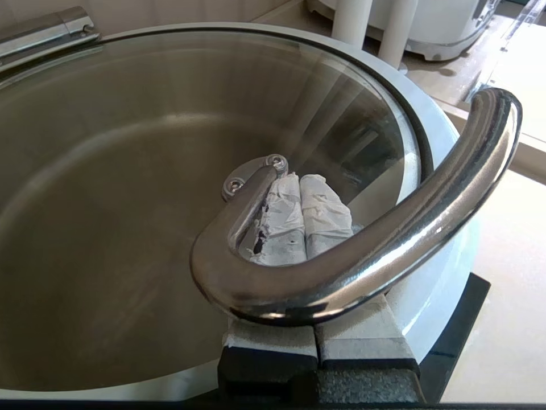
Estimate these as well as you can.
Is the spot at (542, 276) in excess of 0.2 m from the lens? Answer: Yes.
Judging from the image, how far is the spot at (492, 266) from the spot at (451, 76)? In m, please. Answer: Approximately 0.340 m.
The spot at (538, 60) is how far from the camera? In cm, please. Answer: Approximately 58.8 cm.
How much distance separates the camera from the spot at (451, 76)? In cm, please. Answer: Approximately 55.4 cm.
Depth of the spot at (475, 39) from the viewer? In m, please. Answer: Approximately 0.607 m.
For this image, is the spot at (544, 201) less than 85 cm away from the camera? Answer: Yes.
